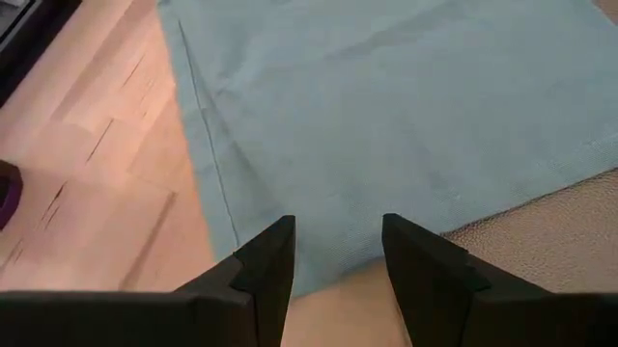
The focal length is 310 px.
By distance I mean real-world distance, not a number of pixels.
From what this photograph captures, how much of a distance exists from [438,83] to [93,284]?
22.0 centimetres

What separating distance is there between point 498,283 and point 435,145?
107 millimetres

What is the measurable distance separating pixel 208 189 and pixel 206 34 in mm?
117

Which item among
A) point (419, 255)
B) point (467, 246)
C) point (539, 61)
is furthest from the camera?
point (539, 61)

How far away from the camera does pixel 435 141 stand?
0.158 m

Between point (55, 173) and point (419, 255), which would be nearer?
point (419, 255)

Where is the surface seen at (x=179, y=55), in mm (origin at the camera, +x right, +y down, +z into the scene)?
(-93, -85, 218)

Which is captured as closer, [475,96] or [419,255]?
[419,255]

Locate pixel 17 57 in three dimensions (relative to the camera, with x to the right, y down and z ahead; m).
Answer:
(-0.229, -0.093, 0.242)

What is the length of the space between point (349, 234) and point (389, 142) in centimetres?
5.2

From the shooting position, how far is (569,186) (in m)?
0.138

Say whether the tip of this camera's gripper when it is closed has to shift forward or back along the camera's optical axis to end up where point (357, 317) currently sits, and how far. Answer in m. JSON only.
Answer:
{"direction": "forward", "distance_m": 0.028}

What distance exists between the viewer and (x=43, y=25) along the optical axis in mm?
250

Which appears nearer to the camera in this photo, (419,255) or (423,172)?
(419,255)

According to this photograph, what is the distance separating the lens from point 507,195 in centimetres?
14.2

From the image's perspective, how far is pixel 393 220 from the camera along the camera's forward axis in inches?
3.93

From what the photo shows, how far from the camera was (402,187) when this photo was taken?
6.04 inches

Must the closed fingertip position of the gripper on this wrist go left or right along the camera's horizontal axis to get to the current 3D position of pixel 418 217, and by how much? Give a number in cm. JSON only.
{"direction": "right", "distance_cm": 4.0}

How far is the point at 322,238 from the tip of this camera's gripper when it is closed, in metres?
0.045

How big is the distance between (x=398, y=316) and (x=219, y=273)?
9.9 cm

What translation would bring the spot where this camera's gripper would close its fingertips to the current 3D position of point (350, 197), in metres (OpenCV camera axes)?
(0.009, -0.009, 0.048)

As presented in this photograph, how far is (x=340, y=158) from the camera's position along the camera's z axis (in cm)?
16.5

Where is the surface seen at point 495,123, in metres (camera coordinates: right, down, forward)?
(0.091, -0.026, 0.154)

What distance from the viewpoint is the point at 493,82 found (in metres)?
0.162

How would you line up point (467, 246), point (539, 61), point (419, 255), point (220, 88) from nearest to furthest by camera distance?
point (419, 255) < point (467, 246) < point (539, 61) < point (220, 88)

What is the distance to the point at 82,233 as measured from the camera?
0.605 ft

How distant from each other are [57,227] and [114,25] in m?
0.161
